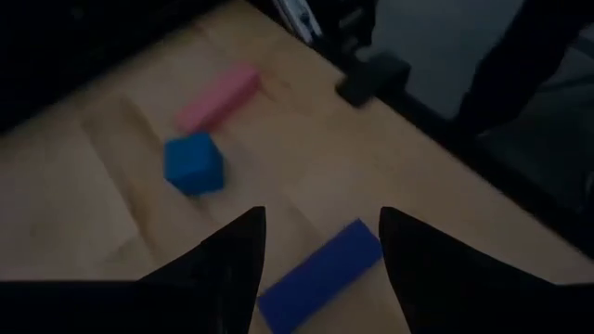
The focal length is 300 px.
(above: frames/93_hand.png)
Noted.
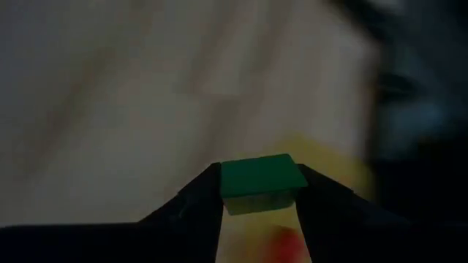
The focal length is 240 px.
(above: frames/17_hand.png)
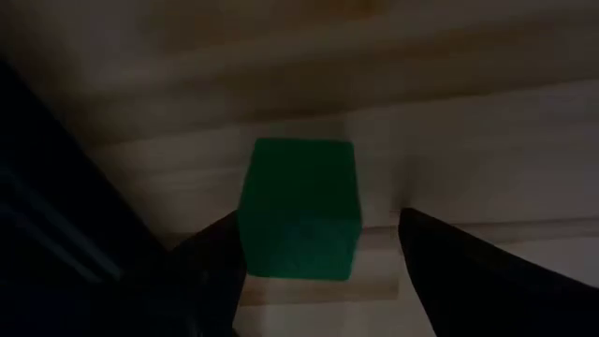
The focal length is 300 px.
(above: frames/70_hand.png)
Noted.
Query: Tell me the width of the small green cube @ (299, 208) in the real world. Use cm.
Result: 2.9 cm
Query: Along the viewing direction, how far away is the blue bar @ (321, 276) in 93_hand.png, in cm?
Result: 16.5 cm
